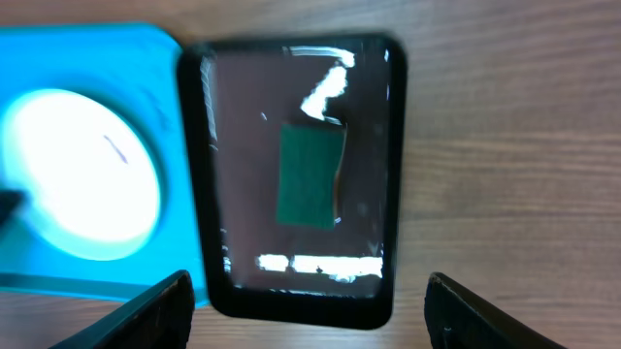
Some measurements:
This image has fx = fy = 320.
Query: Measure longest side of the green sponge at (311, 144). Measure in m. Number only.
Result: 0.089
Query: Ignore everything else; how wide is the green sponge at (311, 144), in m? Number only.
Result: 0.050
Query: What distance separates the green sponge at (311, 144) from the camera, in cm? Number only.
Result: 26.8
